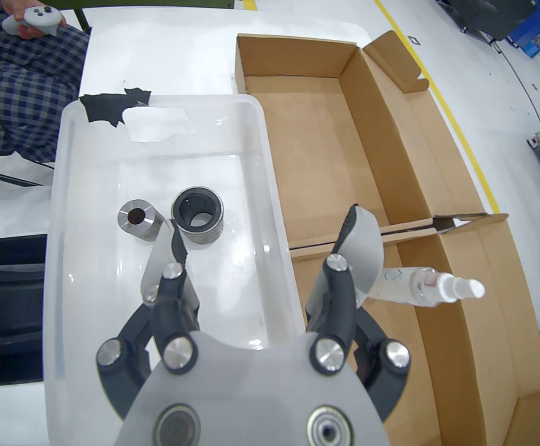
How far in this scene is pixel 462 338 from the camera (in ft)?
0.723

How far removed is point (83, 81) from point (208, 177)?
26.1 cm

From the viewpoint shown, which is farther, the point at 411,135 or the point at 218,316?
the point at 411,135

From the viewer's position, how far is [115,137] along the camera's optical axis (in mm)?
235

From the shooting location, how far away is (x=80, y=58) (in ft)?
1.389

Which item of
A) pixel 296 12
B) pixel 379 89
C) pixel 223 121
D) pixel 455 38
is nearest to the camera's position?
pixel 223 121

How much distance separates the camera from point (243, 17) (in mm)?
399

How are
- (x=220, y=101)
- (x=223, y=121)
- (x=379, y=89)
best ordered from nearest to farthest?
(x=220, y=101) < (x=223, y=121) < (x=379, y=89)

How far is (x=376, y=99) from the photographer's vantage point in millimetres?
311

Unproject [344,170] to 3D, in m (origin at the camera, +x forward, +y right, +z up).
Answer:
(0.326, 0.138, 0.072)

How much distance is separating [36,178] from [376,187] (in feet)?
3.067

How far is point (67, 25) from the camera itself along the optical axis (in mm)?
404

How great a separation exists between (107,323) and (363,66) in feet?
1.711

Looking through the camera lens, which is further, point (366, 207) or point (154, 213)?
point (366, 207)

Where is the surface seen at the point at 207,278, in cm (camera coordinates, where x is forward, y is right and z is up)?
(25.5, -6.7, -8.0)

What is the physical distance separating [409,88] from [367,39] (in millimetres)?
157

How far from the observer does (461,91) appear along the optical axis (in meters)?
1.591

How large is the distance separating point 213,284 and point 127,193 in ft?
0.544

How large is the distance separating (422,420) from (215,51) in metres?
0.671

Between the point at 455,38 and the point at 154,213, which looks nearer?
the point at 154,213

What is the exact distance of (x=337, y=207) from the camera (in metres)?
0.306

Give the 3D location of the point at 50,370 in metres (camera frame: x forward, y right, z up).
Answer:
(0.127, -0.147, -0.110)

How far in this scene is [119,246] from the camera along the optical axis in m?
0.249
